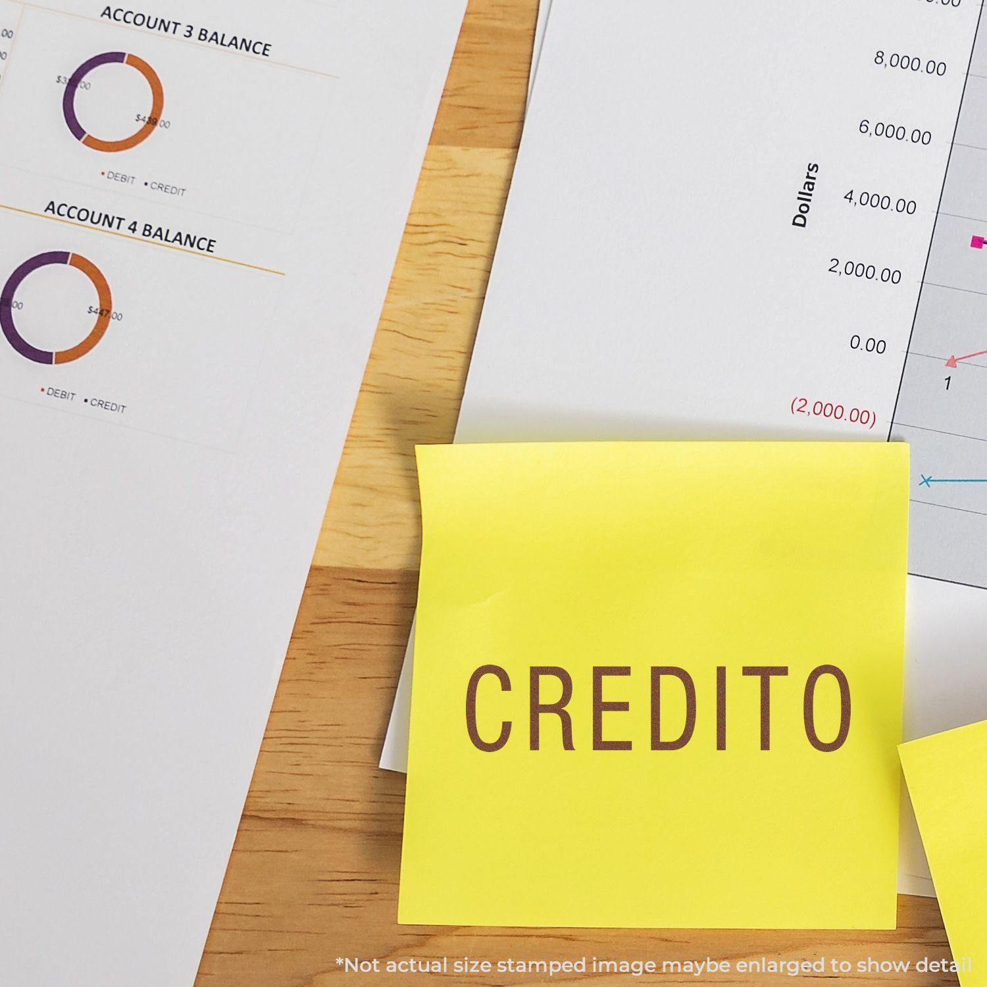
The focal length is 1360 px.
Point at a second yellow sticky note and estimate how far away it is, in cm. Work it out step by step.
Pixel: (657, 684)
Endpoints: (400, 901), (905, 491)
Span in pixels = √((905 - 400)² + (901 - 491)²) = 650 px
Real span ≈ 10.0 cm
Distance = focal length × real span / span in pixels = 1360 × 10.0 / 650 = 20.9 cm
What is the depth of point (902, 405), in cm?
21.0
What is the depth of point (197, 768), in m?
0.210
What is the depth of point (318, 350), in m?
0.213
